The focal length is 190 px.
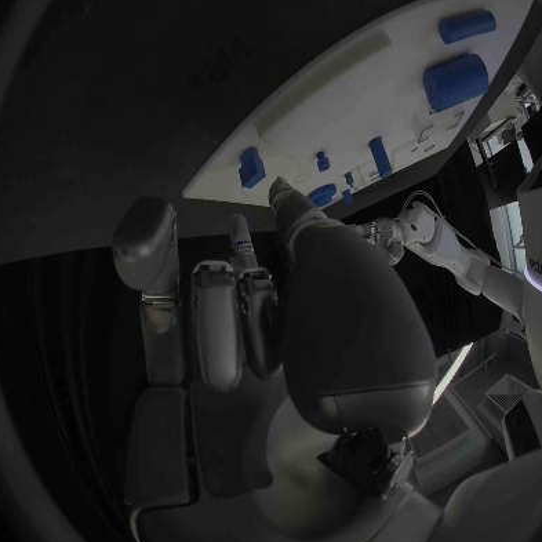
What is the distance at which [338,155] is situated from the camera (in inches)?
7.25

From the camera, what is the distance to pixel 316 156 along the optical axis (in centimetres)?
17.6

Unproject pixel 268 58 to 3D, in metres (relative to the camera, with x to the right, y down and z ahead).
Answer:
(-0.004, -0.104, 0.084)

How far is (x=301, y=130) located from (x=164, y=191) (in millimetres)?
150

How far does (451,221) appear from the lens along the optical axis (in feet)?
3.352

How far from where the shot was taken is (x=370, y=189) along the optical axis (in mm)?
463

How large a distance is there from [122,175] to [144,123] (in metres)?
0.057

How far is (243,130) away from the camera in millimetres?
131

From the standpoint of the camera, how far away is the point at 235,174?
7.40 inches

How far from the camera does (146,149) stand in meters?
0.116

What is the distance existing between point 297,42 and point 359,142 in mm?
123

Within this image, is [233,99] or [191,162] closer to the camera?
[233,99]

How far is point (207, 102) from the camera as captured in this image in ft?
0.335

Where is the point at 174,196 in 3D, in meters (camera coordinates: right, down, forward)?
(-0.115, -0.068, 0.195)

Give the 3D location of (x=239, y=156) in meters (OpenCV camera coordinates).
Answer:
(-0.031, -0.087, 0.162)

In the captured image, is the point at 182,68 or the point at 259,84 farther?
the point at 259,84

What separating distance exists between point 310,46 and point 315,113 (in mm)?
41

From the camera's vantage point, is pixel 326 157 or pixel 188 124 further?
pixel 326 157

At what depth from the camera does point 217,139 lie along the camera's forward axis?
0.458ft

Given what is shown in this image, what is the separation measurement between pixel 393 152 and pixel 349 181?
8.8 cm

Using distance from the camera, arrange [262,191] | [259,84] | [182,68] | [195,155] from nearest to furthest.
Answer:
[182,68], [259,84], [195,155], [262,191]

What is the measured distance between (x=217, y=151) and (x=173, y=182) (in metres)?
0.060

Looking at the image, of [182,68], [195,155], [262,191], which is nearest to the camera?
[182,68]
